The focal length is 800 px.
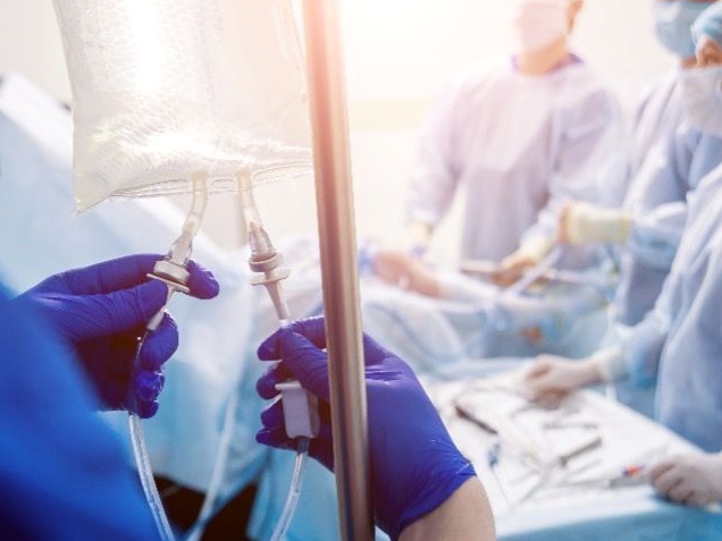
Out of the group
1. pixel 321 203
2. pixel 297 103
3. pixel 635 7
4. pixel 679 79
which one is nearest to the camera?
pixel 321 203

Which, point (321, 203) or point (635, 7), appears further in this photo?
point (635, 7)

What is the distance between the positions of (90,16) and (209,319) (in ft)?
2.87

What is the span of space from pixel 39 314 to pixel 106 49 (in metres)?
0.20

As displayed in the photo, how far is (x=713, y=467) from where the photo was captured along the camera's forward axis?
1091 mm

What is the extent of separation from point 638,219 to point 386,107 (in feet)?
4.04

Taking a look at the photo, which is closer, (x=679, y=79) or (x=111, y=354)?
(x=111, y=354)

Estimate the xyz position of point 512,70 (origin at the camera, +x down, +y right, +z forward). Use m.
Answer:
(-0.54, 0.40, 2.16)

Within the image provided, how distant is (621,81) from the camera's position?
2.43 metres

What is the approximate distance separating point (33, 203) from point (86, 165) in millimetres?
1020

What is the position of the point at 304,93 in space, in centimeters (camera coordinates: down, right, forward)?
(-13, -4, 60)

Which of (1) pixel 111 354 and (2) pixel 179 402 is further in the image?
(2) pixel 179 402

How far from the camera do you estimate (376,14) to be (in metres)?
2.25

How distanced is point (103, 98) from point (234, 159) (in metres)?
0.11

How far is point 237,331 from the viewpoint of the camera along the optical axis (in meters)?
1.42

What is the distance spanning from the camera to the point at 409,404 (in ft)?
2.09

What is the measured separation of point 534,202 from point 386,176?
2.68 feet

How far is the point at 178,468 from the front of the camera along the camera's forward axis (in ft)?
4.65

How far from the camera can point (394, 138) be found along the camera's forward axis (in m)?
2.79

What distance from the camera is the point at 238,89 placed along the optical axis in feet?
1.95

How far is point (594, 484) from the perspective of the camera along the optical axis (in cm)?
113

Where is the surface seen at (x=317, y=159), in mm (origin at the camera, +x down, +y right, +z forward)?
(-70, -27, 498)

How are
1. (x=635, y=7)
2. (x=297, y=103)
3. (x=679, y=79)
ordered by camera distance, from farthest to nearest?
(x=635, y=7), (x=679, y=79), (x=297, y=103)
